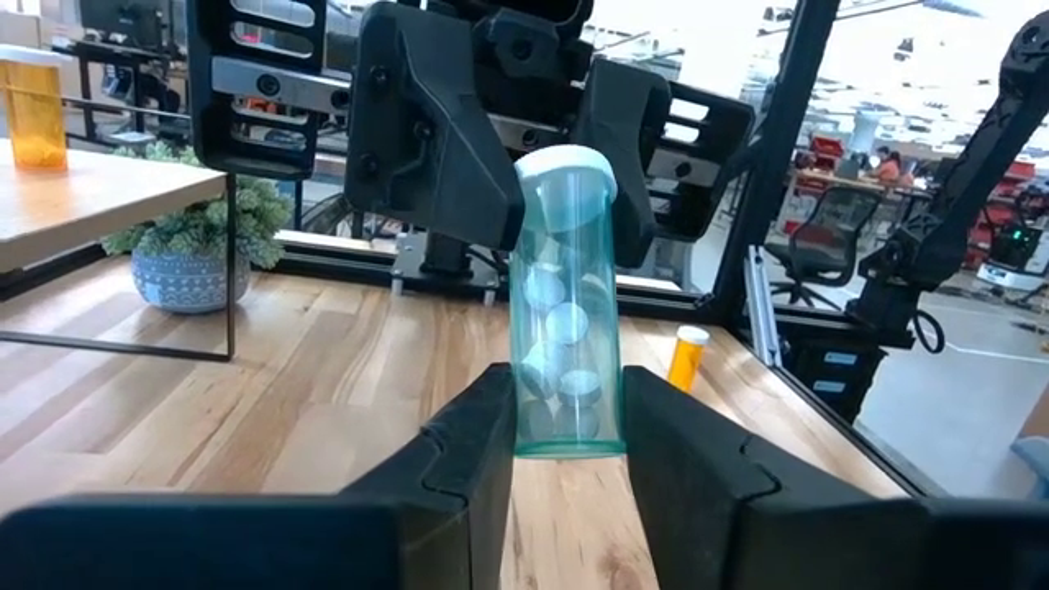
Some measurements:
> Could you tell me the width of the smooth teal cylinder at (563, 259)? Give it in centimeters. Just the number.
2.3
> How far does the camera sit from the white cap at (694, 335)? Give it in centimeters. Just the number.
47.5
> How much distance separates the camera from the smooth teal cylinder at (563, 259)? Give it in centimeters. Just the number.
11.3
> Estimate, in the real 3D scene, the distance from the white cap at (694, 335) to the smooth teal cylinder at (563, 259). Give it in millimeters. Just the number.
391
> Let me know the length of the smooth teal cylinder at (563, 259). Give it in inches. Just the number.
2.6
